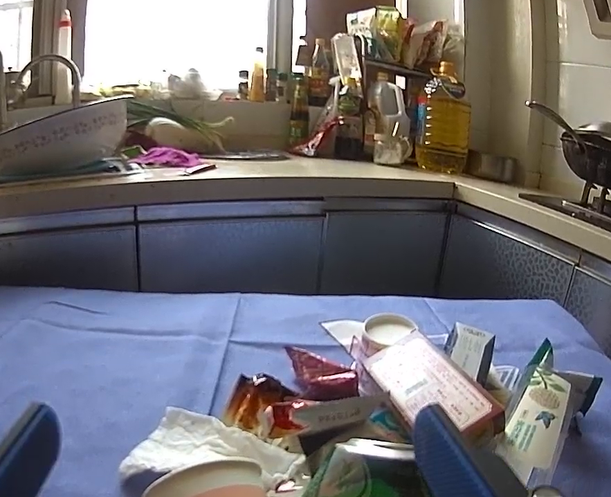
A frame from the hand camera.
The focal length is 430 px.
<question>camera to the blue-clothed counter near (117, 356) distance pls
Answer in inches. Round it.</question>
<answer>16 inches</answer>
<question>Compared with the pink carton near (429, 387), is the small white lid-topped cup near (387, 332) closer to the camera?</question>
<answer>no</answer>
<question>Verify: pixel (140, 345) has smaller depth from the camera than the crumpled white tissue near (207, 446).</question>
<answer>no</answer>
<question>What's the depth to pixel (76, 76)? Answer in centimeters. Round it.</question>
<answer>91 centimeters</answer>
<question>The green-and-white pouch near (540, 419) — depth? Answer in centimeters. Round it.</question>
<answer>26 centimeters</answer>
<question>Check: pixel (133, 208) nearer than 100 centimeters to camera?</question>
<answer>yes</answer>
